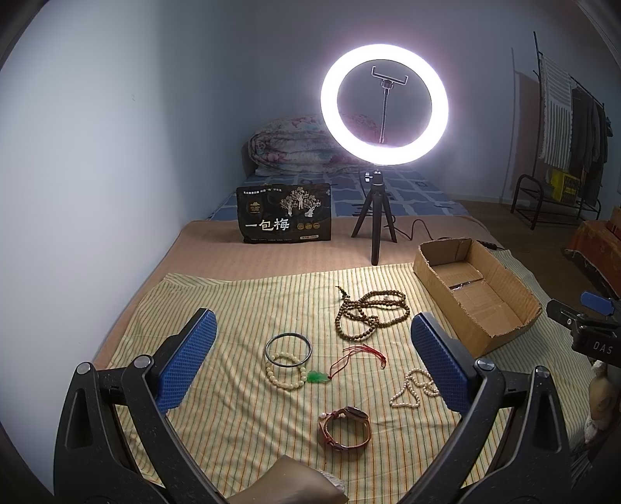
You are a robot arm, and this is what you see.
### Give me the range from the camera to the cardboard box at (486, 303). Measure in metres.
around 0.372 metres

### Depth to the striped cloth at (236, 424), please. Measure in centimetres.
around 23.6 centimetres

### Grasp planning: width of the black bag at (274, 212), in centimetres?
around 14.6 centimetres

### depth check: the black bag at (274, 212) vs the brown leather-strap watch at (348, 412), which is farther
the black bag

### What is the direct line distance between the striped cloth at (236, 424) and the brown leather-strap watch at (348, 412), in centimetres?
around 14.6 centimetres

